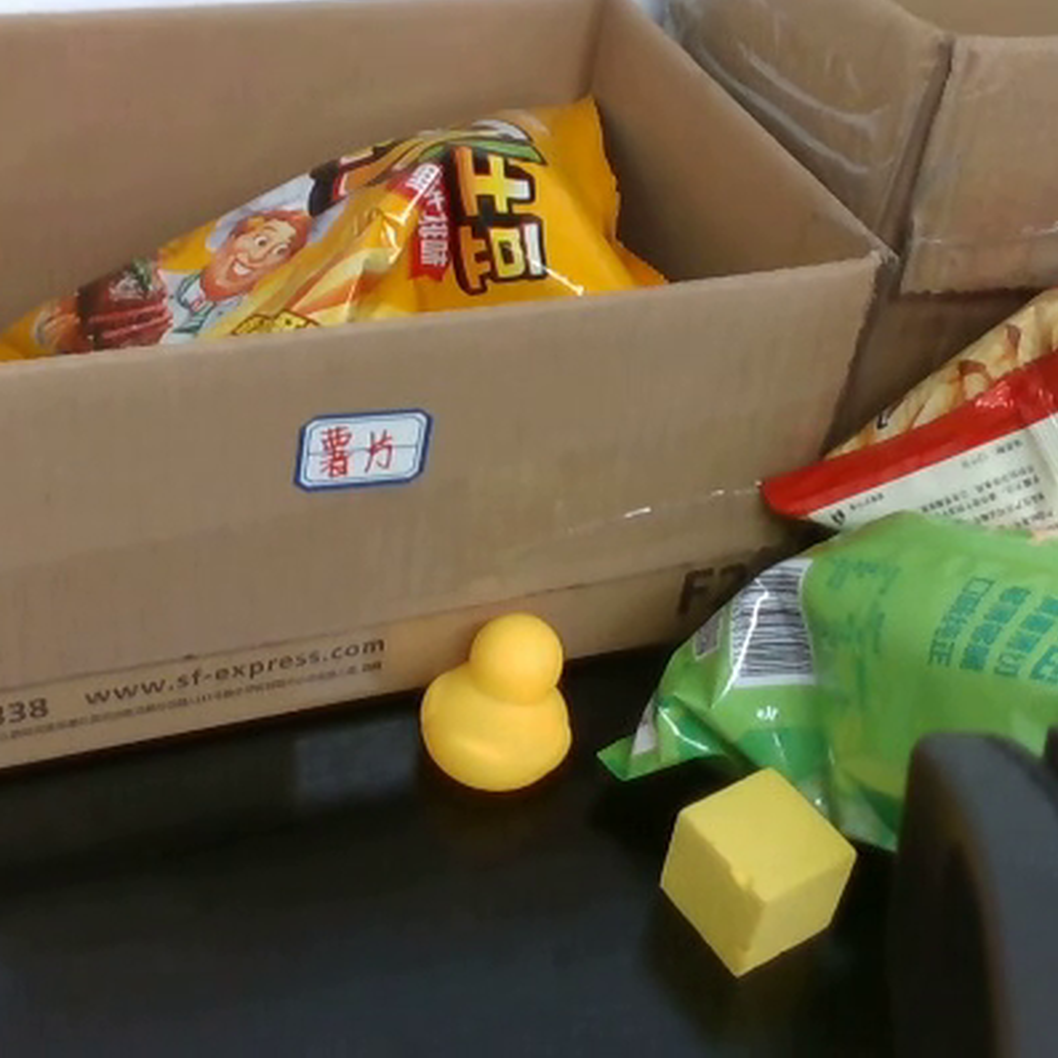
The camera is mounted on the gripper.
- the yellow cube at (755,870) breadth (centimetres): 4.9
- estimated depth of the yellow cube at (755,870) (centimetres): 45.2
